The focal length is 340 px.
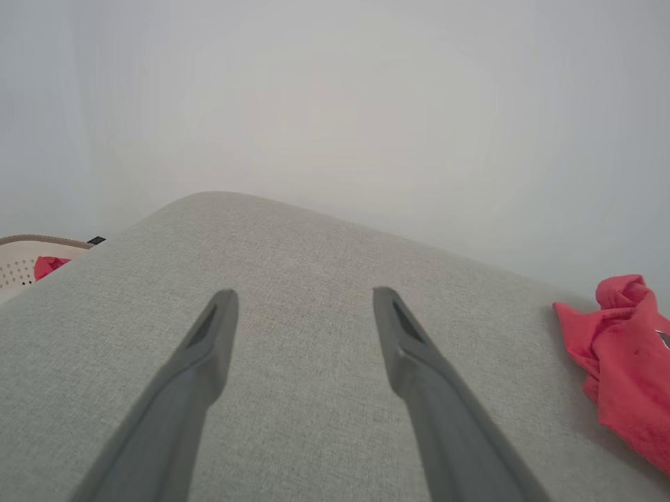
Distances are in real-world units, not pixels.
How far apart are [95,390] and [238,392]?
0.10 meters

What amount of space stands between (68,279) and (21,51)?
494 millimetres

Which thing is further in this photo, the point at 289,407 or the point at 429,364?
the point at 289,407

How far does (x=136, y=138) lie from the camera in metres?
0.63

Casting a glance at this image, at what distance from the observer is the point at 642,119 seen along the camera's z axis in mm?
506

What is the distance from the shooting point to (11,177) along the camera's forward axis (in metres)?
0.56

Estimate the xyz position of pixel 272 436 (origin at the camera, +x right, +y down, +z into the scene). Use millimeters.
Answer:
(-39, 117, 215)

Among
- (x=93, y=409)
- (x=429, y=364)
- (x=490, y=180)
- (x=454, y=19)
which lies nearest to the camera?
(x=429, y=364)

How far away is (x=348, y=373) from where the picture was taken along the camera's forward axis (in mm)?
258

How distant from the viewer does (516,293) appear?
0.38m

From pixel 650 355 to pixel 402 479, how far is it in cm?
21.0

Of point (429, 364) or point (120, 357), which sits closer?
point (429, 364)

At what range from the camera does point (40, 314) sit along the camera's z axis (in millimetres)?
257

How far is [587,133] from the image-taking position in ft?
1.73

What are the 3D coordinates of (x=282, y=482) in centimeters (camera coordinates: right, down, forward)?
(-3.1, 13.4, 19.8)

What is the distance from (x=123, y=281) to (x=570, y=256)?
0.71 meters

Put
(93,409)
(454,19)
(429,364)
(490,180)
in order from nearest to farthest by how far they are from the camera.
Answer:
(429,364) → (93,409) → (454,19) → (490,180)

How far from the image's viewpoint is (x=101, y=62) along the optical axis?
0.56 m

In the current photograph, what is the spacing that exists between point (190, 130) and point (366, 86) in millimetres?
326

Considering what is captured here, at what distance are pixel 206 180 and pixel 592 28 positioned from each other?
651 millimetres

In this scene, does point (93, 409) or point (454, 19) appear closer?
point (93, 409)

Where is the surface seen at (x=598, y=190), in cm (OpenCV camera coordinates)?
(42.8, -9.9, 57.1)

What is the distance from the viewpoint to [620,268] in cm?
63.9
